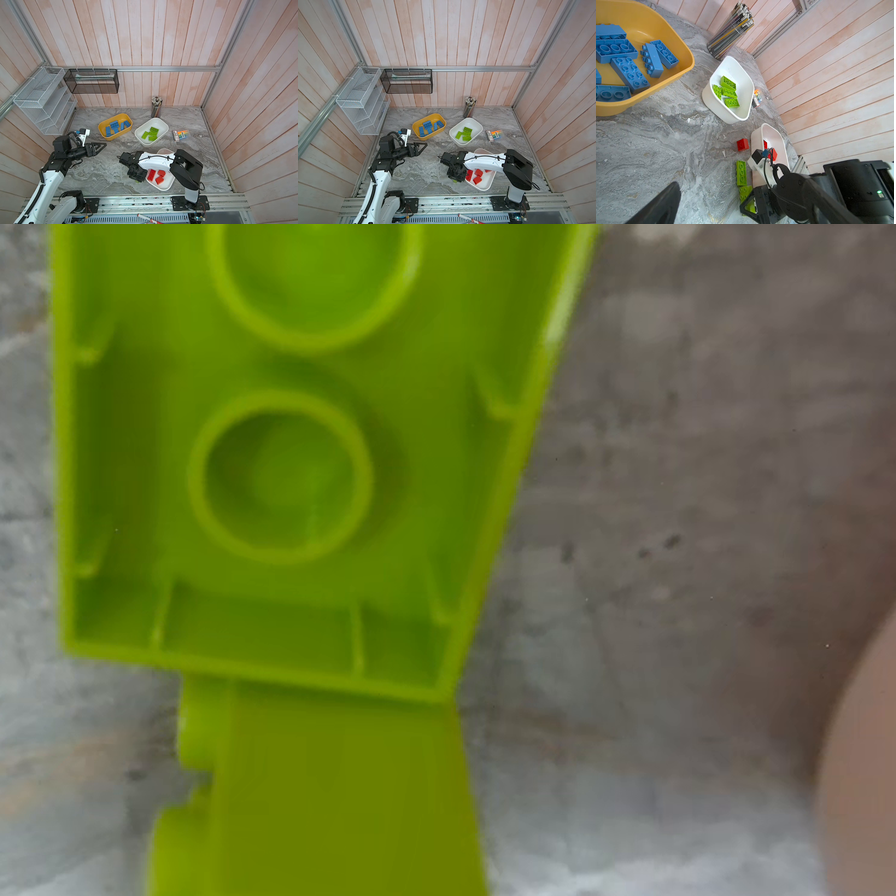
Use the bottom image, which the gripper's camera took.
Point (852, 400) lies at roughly 2.9 inches from the camera.
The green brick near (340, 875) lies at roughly 2.2 inches from the camera.
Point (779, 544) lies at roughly 3.2 inches from the camera.
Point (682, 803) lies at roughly 3.9 inches from the camera.
